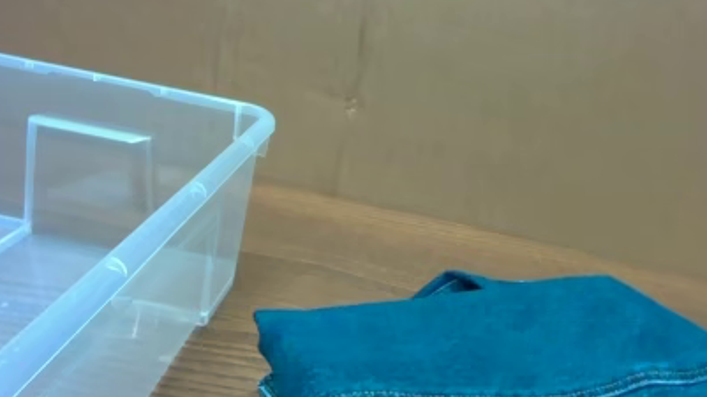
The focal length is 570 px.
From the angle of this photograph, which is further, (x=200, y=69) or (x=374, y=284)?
(x=200, y=69)

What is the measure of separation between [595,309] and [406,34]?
334mm

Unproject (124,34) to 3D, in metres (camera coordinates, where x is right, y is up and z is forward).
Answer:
(-0.240, 0.173, 0.637)

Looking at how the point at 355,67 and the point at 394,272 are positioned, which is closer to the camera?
the point at 394,272

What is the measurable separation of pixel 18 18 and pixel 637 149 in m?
0.67

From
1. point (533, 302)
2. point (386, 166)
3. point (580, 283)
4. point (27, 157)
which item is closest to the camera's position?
point (533, 302)

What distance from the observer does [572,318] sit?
0.38 meters

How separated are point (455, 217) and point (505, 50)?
18.7 cm

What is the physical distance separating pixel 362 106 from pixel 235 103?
0.21m

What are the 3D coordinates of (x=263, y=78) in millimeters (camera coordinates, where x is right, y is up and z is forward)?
(-93, 127, 626)

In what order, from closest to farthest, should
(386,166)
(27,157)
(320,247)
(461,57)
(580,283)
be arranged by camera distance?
1. (580,283)
2. (27,157)
3. (320,247)
4. (461,57)
5. (386,166)

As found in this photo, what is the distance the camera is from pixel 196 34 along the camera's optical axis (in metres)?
0.62

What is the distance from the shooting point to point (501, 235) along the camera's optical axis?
620 millimetres

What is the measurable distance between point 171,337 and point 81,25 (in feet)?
1.41

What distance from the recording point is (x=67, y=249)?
0.47 meters

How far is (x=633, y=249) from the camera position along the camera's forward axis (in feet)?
2.00

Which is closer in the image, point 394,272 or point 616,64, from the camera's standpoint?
point 394,272

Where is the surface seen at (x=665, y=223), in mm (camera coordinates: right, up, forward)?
(343, -27, 595)

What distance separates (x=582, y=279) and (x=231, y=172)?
27.4 centimetres

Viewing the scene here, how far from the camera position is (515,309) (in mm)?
379

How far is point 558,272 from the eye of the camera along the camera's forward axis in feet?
1.83

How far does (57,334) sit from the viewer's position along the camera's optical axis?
0.18 m

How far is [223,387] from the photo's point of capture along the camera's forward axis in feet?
1.17
